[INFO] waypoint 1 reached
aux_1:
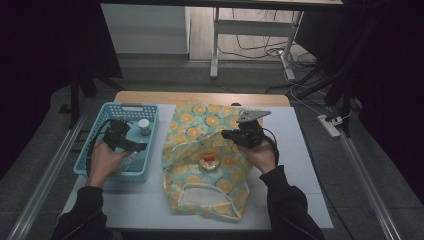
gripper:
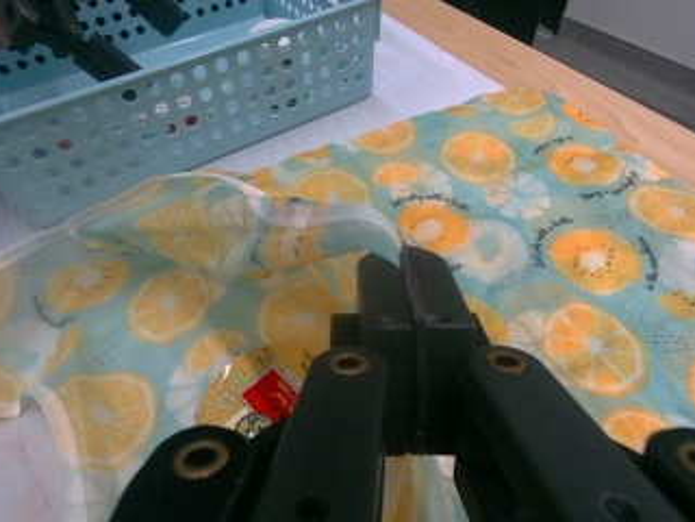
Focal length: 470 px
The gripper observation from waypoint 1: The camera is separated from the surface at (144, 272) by 28 centimetres.
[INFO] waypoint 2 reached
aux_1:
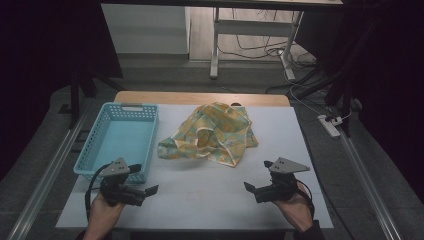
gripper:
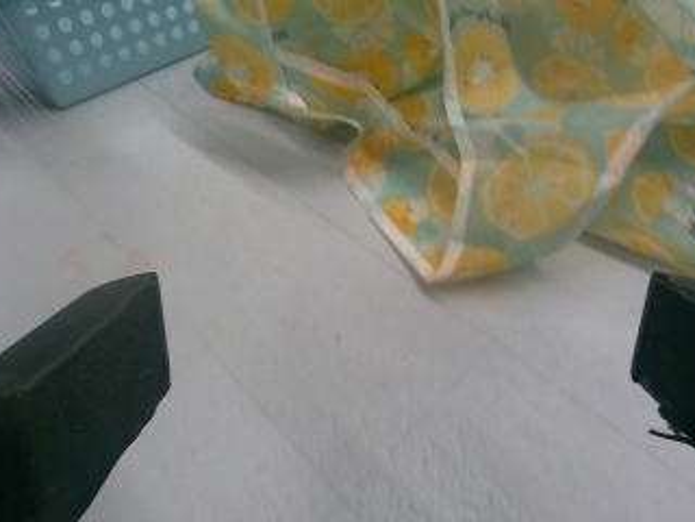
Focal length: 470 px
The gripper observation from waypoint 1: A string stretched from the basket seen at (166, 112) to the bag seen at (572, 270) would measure 26 centimetres.
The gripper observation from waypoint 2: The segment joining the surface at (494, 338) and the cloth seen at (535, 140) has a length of 9 centimetres.
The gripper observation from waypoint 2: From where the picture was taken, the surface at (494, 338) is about 21 centimetres away.
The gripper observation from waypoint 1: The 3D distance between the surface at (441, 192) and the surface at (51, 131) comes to 24 centimetres.
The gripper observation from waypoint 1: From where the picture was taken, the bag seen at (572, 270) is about 26 centimetres away.
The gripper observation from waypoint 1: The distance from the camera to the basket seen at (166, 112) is 30 centimetres.
